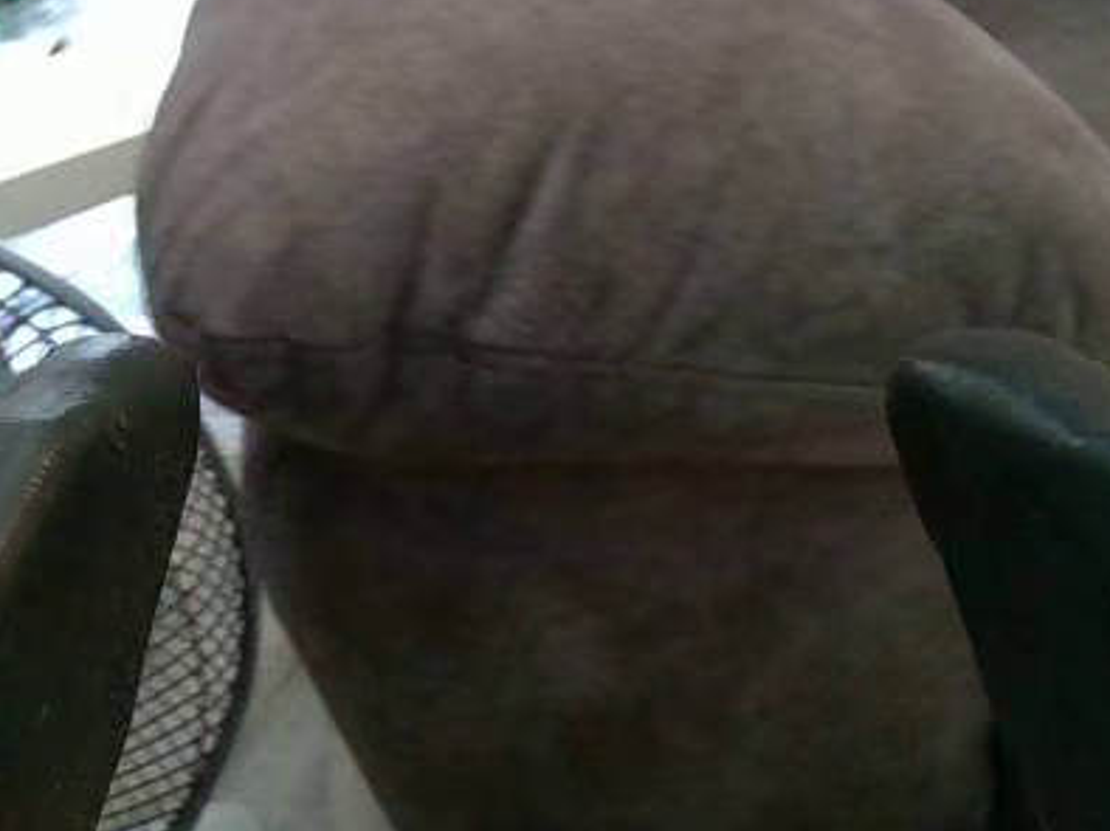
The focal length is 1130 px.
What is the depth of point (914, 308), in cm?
24.9
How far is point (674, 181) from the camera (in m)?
0.237
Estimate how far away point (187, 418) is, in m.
0.101
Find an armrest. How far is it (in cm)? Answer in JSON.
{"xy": [562, 153], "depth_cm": 23.6}
